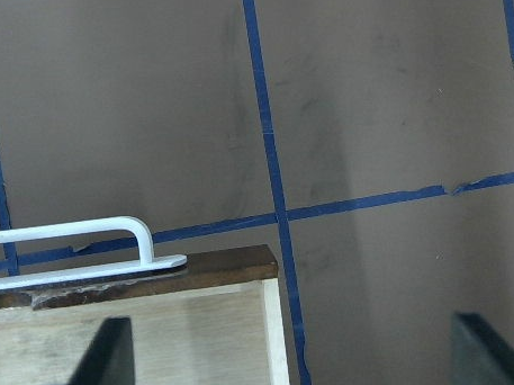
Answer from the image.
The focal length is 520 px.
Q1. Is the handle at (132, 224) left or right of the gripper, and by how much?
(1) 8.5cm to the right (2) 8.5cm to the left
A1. (2) 8.5cm to the left

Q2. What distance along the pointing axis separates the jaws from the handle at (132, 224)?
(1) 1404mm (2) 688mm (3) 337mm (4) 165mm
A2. (4) 165mm

